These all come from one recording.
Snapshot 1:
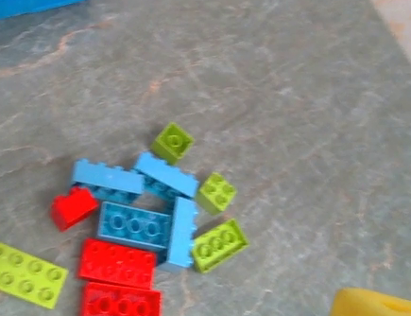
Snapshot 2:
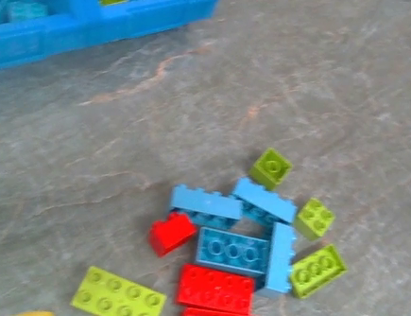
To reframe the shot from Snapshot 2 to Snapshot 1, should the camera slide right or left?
right
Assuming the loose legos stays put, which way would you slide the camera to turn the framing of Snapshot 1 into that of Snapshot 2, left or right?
left
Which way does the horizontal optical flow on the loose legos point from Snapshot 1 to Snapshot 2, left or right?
right
